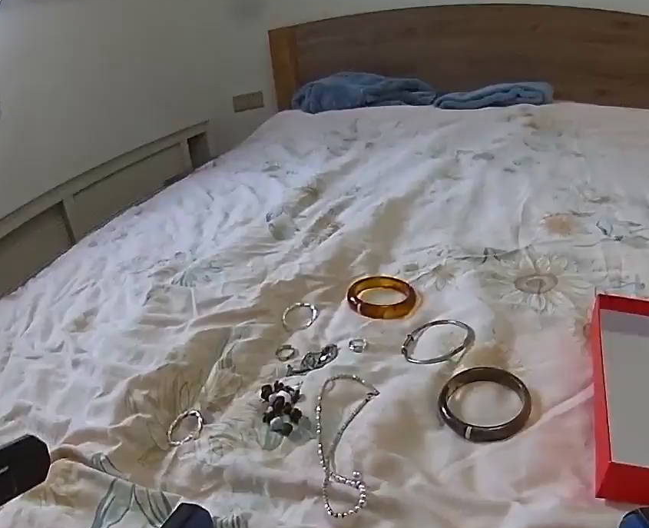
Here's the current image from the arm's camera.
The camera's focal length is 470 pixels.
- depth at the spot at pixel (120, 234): 41 inches
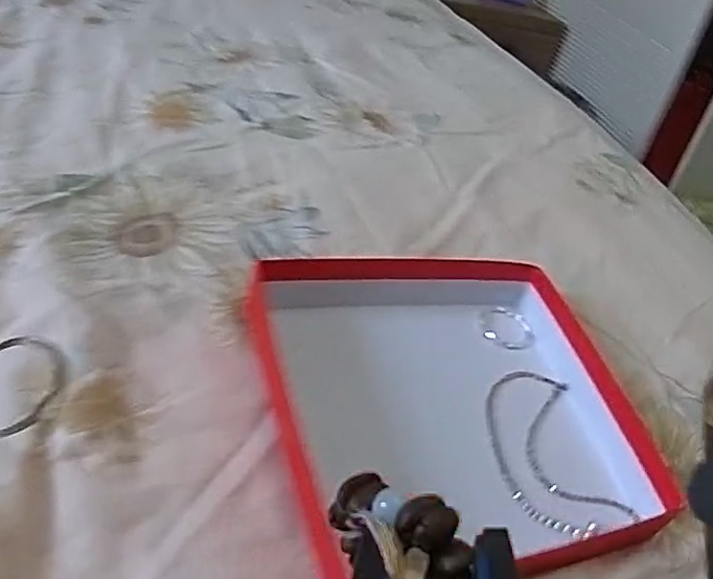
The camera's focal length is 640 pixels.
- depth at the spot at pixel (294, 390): 14 inches
